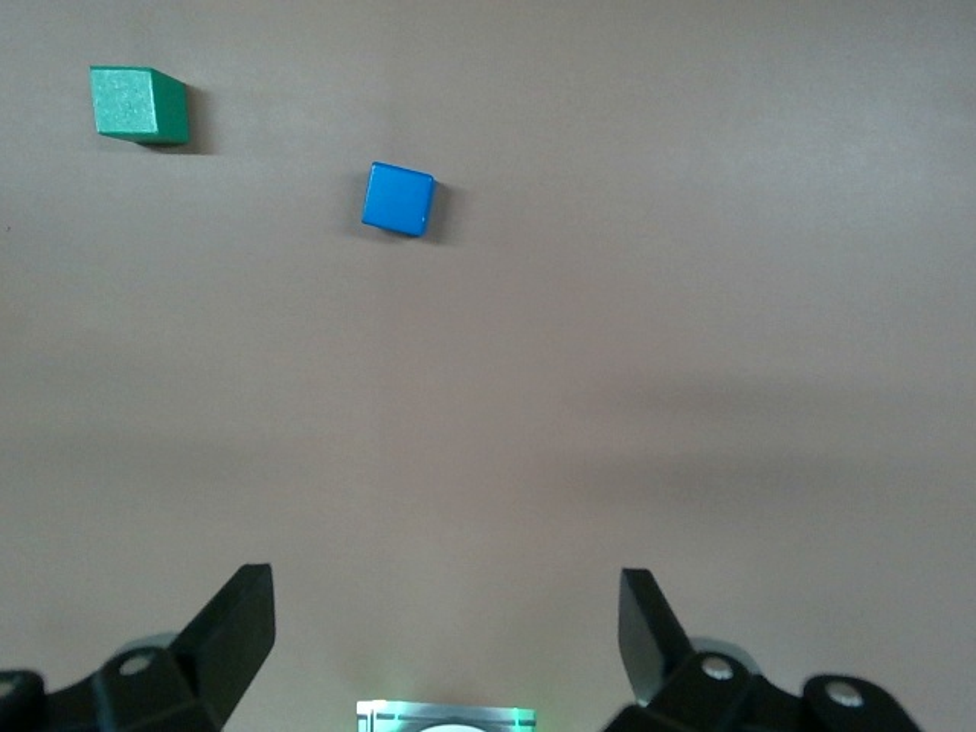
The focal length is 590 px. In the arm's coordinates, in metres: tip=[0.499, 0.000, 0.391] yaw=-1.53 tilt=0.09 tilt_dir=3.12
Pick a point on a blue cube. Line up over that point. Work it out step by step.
Blue cube: at (398, 191)
Spot straight below the gripper: (478, 346)
Error right in the image ~ -0.060 m
Error up in the image ~ 0.137 m
Image right, in the arm's axes = (cos(yaw), sin(yaw)) = (cos(-1.53), sin(-1.53)) = (0.041, -0.999)
Image up, in the arm's axes = (-sin(yaw), cos(yaw)) = (0.999, 0.041)
Move = error right * image right + error up * image up = -0.060 * (0.041, -0.999) + 0.137 * (0.999, 0.041) = (0.134, 0.066) m
Goal = tip + move = (0.499, 0.000) + (0.134, 0.066) = (0.633, 0.066) m
Distance to move = sqrt(0.134**2 + 0.066**2) = 0.149 m
Already lined up (within 0.02 m)? 0.149 >= 0.02, so no
